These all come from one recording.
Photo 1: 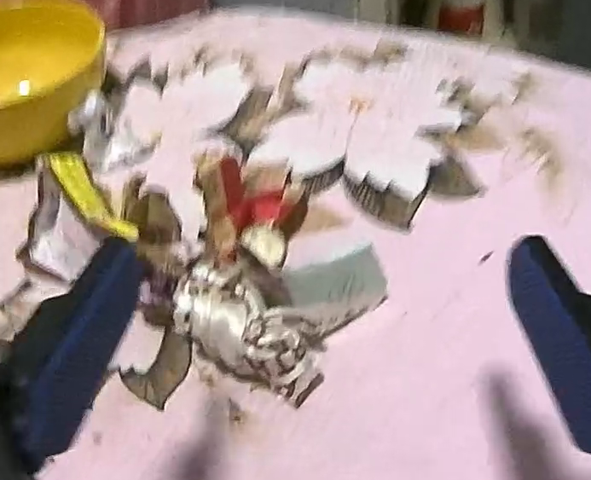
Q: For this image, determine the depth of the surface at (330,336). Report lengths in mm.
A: about 194 mm
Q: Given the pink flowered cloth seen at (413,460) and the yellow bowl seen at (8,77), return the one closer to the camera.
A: the pink flowered cloth
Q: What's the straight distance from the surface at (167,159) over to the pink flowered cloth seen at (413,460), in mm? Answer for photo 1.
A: about 204 mm
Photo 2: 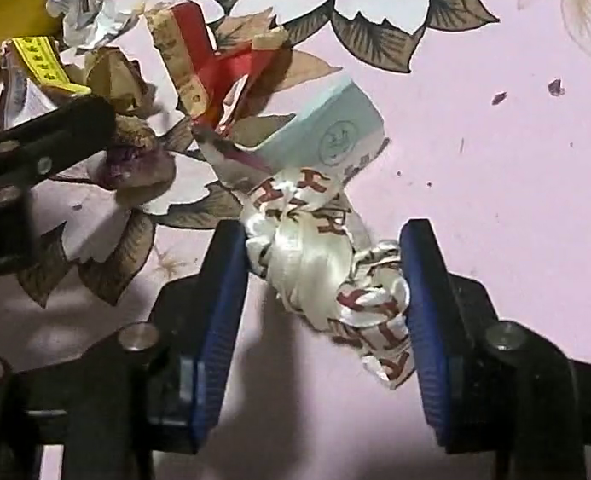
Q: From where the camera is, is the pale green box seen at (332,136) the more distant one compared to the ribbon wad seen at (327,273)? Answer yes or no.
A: yes
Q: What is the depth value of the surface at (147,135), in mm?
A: about 175 mm
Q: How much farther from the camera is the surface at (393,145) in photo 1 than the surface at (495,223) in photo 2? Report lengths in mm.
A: 117 mm
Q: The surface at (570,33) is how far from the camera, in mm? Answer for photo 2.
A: about 147 mm
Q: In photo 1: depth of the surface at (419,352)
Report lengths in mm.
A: about 181 mm
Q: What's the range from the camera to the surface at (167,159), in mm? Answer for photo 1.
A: about 283 mm
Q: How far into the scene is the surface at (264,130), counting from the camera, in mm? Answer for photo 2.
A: about 171 mm
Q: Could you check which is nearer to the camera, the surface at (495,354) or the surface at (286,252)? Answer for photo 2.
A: the surface at (495,354)
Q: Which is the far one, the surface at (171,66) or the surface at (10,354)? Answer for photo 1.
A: the surface at (171,66)
